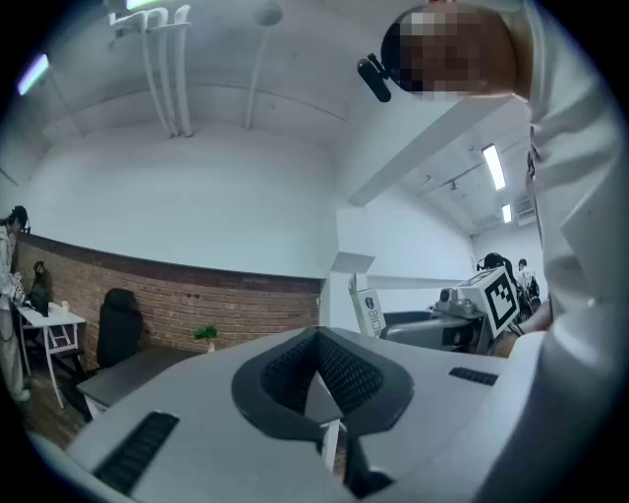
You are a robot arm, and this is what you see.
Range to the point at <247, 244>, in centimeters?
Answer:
It's roughly 114.1 cm from the lens.
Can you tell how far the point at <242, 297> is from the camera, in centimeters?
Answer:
Roughly 114.3 cm from the viewpoint.
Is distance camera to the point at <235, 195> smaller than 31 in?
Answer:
no
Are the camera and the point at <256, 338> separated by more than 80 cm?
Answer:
yes
